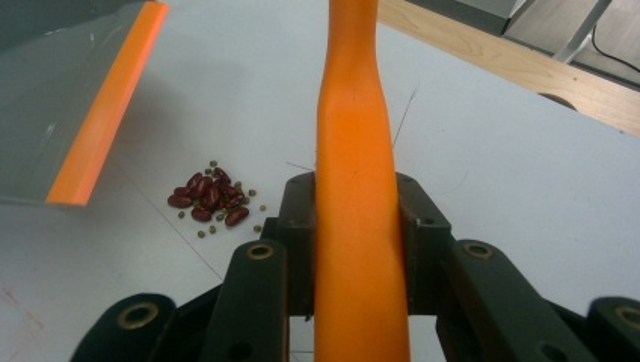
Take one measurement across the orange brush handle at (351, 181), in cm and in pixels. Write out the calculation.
Physical size ≈ 2.2 cm
Edges: (317, 182), (393, 180)
Apparent size = √((393 − 317)² + (182 − 180)²) = 76 px
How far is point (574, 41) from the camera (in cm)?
142.5
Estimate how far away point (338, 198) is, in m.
0.089
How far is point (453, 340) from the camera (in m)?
0.069
